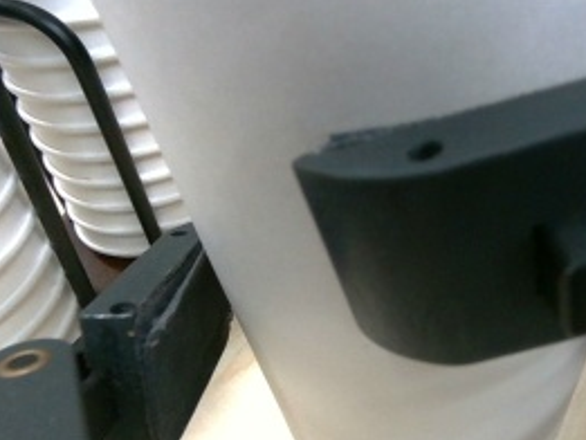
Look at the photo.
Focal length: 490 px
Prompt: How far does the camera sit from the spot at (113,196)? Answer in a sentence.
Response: That's 20.9 cm.

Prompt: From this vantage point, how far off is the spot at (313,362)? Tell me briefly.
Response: 7.0 cm, roughly.

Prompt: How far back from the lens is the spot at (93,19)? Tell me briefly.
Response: About 16.4 cm from the camera.

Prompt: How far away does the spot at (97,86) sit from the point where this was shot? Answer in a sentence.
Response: The camera is 16.9 cm from the spot at (97,86).

